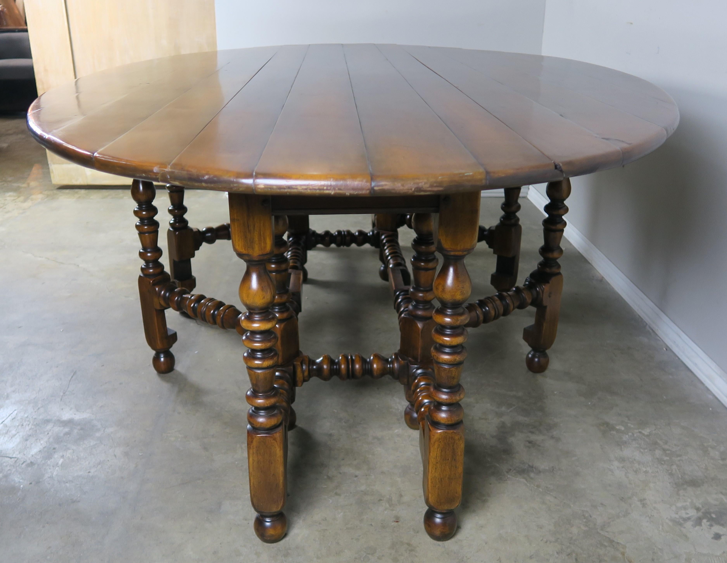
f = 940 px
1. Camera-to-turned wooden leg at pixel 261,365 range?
1.86 metres
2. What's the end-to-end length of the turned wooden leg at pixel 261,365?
0.69 metres
